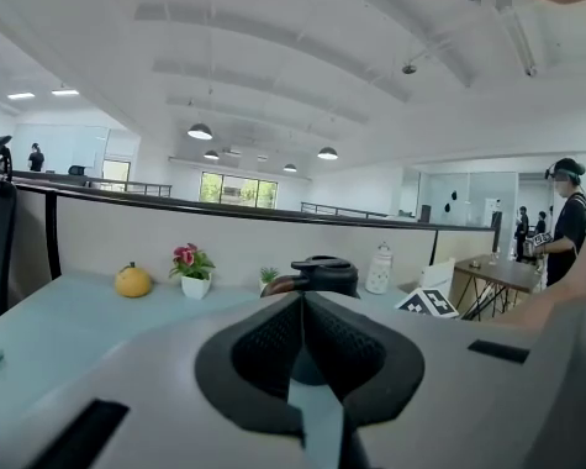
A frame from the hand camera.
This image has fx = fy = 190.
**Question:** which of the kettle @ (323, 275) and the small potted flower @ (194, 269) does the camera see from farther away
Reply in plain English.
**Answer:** In terms of distance to the camera, between the kettle @ (323, 275) and the small potted flower @ (194, 269) the larger belongs to the small potted flower.

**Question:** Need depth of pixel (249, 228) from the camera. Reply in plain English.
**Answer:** From the viewpoint of this photo, pixel (249, 228) is 58.6 centimetres away.

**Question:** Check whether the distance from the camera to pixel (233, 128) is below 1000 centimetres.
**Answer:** yes

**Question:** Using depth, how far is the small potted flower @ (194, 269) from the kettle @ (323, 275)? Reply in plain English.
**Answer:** The estimated distance from the kettle @ (323, 275) to the small potted flower @ (194, 269) is 37.1 centimetres.

